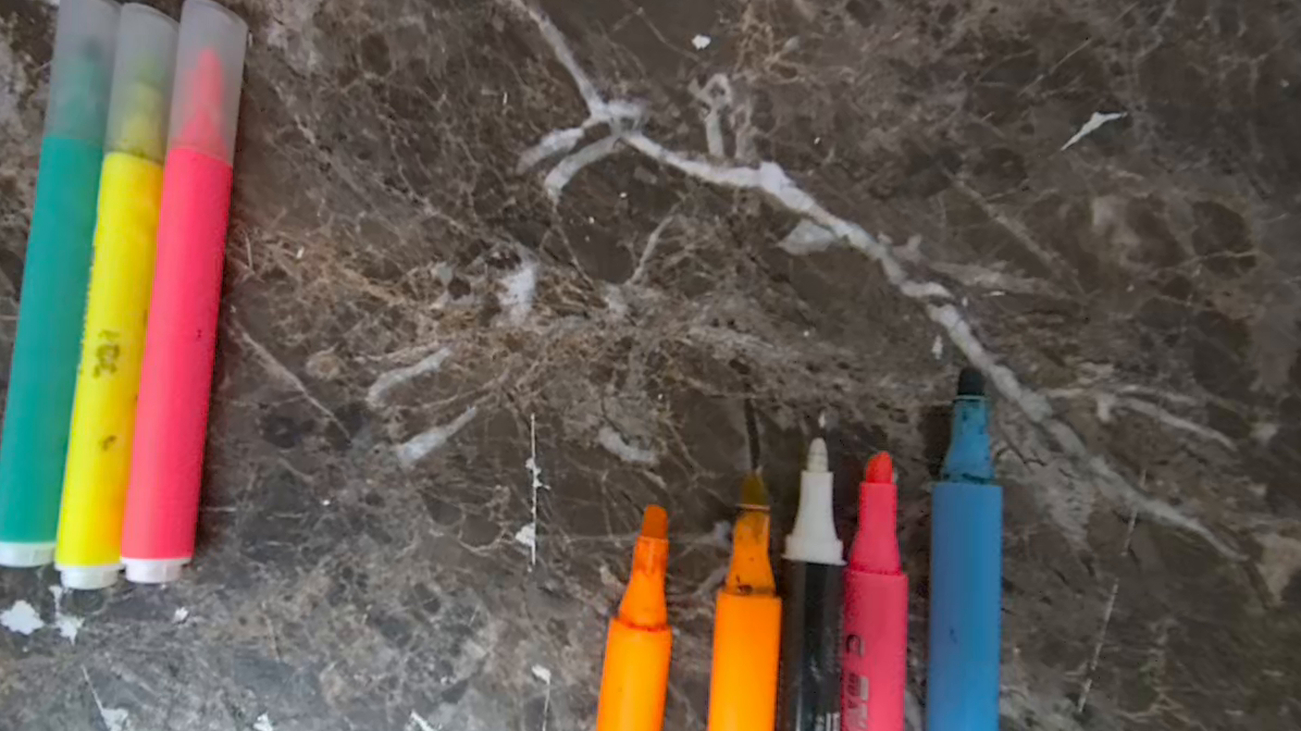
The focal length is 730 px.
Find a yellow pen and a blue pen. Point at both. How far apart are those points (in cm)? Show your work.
Yellow pen: pixel (135, 144), depth ≈ 18.1 cm
Blue pen: pixel (962, 696), depth ≈ 16.6 cm
Offset across the image ≈ 23.1 cm
Depth offset = 18.1 - 16.6 = 1.5 cm
Total distance = √(offset across the image² + depth offset²) = √(23.1² + 1.5²) = 23.1 cm
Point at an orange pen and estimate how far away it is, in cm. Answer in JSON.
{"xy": [635, 651], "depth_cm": 16.9}
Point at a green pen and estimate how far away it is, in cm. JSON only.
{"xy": [85, 39], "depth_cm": 18.1}
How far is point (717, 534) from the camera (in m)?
0.183
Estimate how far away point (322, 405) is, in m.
0.188
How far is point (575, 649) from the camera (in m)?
0.182
